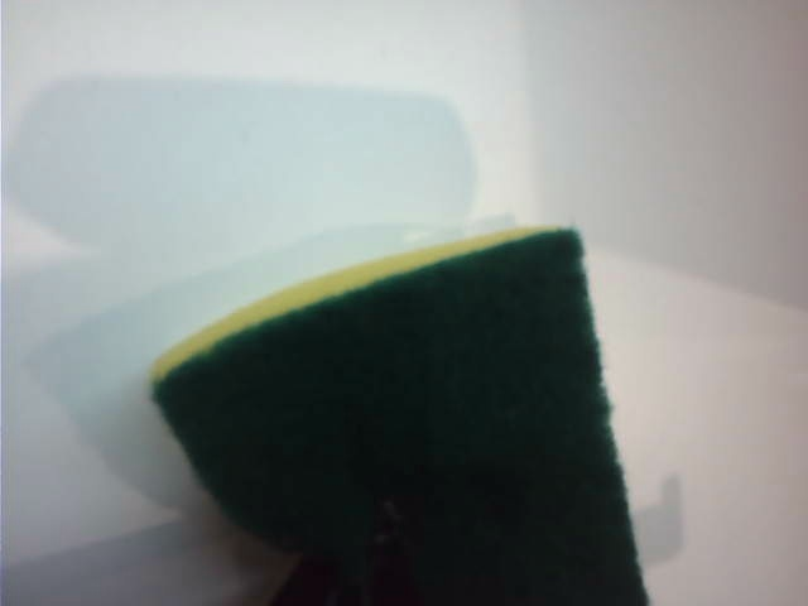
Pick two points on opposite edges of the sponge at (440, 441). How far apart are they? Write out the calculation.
Real size ≈ 7.5 cm
Edge pixels: (205, 485), (608, 411)
Size in the image = √((608 - 205)² + (485 - 411)²) = 410 px
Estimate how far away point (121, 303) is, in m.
0.095
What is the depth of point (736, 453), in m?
0.149
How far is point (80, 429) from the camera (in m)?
0.092
